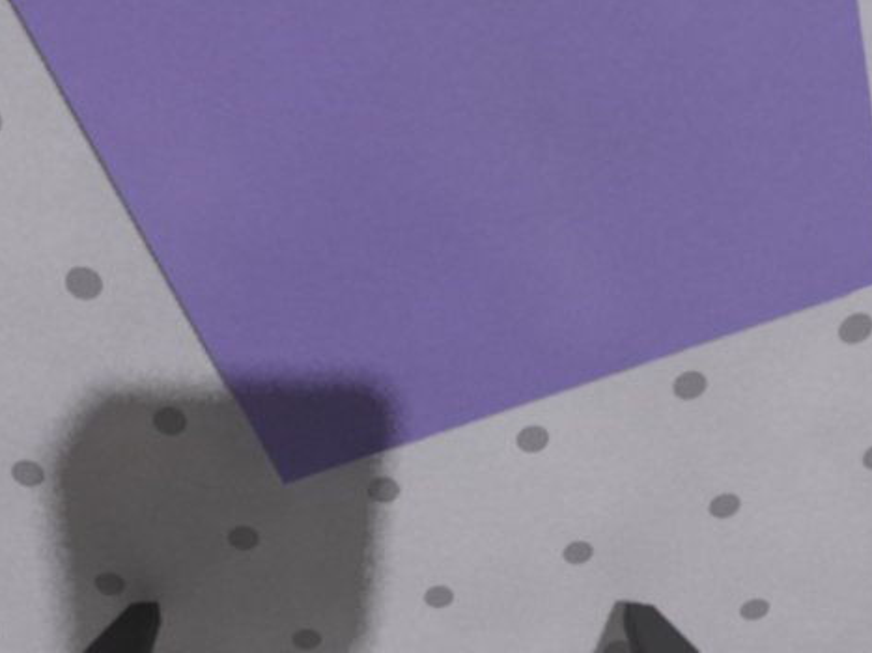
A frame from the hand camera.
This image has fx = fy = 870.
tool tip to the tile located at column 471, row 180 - 6.0 centimetres
